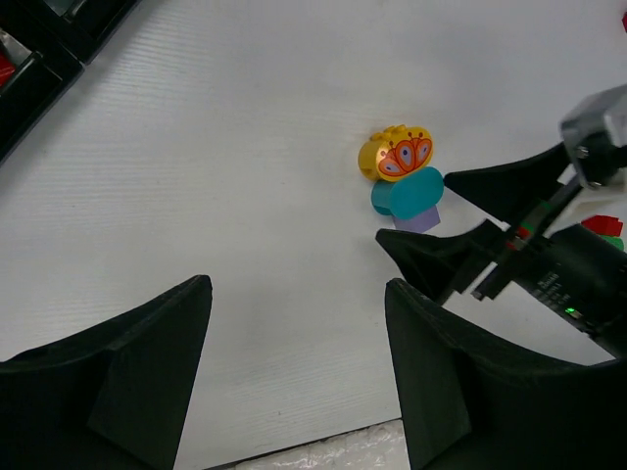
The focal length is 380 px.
farther of the spot at (123, 223) and the spot at (560, 20)	spot at (560, 20)
the spot at (100, 82) camera depth (metres)	0.270
camera range to the spot at (303, 274) (metres)	0.357
depth offset the spot at (517, 48) relative to the spot at (148, 181) (metres)	0.109
range the spot at (560, 20) to the spot at (123, 223) (metres)	0.496
